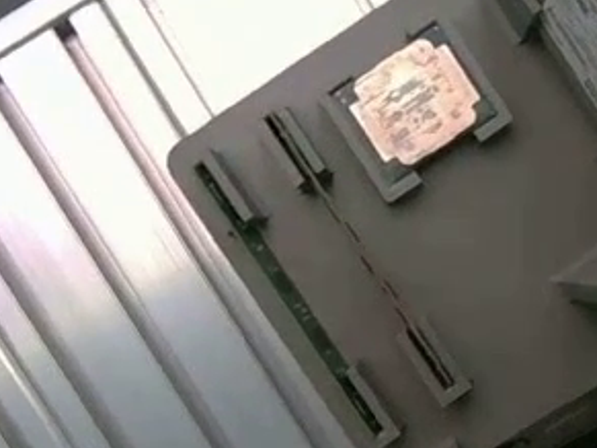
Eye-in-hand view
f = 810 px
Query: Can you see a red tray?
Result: Nope.
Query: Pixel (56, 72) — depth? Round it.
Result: 0.39 meters.
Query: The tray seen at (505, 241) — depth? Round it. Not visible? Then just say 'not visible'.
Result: 0.35 meters.
